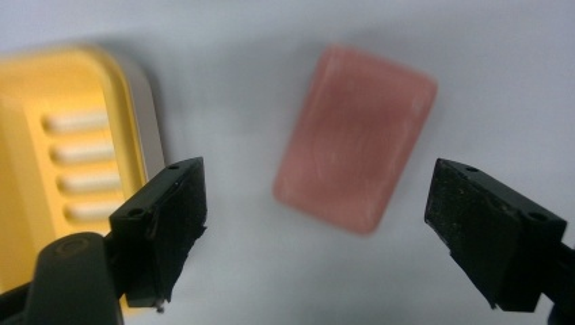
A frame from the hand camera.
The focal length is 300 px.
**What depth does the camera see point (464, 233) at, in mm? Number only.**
81

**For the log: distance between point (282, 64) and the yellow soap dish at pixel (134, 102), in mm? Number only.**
74

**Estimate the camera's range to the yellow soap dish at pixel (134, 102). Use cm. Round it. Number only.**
13

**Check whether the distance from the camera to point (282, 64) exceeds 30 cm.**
No

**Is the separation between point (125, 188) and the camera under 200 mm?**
Yes

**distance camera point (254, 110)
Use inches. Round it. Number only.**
6

